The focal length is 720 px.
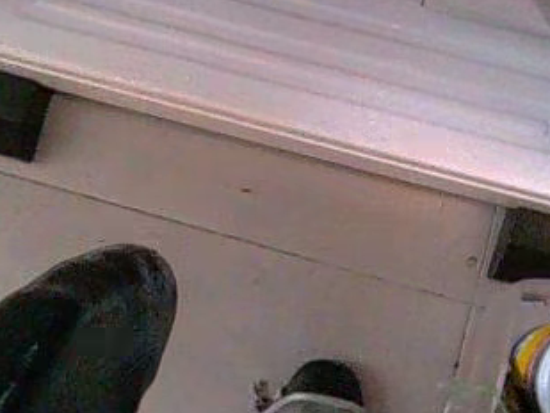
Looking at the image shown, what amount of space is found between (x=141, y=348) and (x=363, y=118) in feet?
1.491

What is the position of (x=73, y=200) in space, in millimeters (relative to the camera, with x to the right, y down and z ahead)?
(-173, -6, 649)

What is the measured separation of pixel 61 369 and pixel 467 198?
567 mm

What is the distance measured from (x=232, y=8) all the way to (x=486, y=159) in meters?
0.224

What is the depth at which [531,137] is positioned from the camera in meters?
0.520

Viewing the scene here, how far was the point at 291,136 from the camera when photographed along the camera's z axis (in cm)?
55.0

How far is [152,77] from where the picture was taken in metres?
0.558

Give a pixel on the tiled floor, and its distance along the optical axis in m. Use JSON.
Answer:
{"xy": [278, 267], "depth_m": 0.623}

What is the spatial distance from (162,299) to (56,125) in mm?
584

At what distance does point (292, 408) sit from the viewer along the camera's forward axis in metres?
0.378

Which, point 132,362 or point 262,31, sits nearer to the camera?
point 132,362

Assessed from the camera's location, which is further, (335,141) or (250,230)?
(250,230)

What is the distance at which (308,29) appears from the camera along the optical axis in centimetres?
54.7

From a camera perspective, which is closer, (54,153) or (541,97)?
(541,97)

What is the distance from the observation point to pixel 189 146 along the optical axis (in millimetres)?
640

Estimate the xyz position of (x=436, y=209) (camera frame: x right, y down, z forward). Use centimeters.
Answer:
(14.1, 0.2, 61.1)

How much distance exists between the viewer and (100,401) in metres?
0.082

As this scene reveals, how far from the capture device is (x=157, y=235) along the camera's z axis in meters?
0.638
